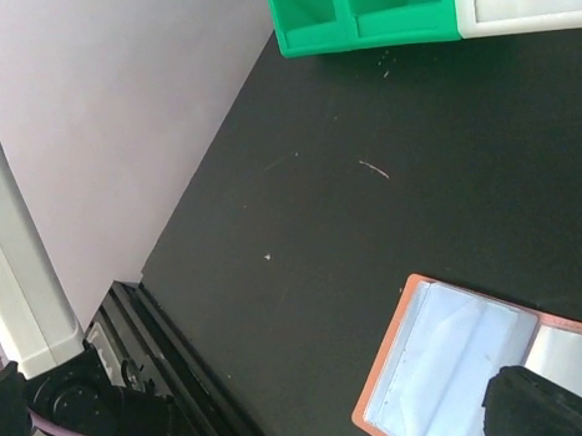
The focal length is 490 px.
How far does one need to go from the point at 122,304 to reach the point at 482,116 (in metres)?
0.49

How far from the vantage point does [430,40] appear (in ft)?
1.27

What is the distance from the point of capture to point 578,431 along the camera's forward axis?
0.07m

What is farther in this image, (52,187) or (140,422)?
(52,187)

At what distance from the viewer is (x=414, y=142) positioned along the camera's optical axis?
39.0 centimetres

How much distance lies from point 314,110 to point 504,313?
0.31 metres

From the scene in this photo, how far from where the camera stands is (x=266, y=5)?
28.64 inches

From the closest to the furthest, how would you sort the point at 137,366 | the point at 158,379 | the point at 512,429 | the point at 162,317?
the point at 512,429 → the point at 158,379 → the point at 137,366 → the point at 162,317

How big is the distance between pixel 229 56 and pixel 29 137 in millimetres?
304

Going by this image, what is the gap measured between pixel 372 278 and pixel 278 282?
0.10 m

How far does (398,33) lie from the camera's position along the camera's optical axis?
0.41 meters

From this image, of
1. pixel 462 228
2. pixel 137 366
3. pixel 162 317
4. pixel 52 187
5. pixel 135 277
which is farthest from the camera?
pixel 135 277

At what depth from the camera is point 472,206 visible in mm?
327

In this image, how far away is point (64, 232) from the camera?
0.65m

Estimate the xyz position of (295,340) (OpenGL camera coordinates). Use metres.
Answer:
(0.003, -0.097, -0.387)

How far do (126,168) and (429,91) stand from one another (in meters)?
0.44

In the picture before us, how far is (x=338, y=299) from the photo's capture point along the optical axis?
0.37m

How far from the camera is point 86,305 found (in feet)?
2.25

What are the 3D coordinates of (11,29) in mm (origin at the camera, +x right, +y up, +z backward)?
(-336, 228, -557)

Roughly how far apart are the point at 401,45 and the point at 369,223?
0.18m

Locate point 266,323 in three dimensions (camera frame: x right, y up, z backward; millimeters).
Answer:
(-22, -92, -423)

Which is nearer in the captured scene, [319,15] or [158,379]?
[158,379]

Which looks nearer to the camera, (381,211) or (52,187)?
(381,211)
